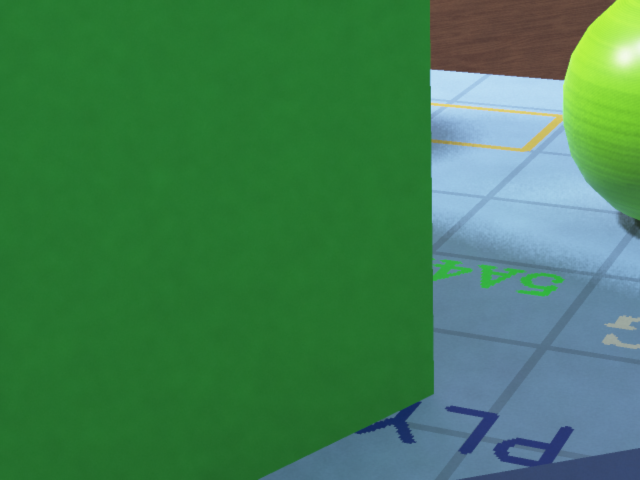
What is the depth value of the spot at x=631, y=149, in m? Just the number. 0.41
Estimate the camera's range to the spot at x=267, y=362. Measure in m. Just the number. 0.31
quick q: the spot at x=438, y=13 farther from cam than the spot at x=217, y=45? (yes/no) Yes
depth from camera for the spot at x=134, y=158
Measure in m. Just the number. 0.27
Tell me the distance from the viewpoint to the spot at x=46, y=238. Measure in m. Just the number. 0.26
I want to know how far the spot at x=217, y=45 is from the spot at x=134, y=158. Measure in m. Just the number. 0.03
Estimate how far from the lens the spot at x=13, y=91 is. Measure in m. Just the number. 0.25
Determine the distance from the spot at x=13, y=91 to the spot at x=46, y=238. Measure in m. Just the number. 0.03
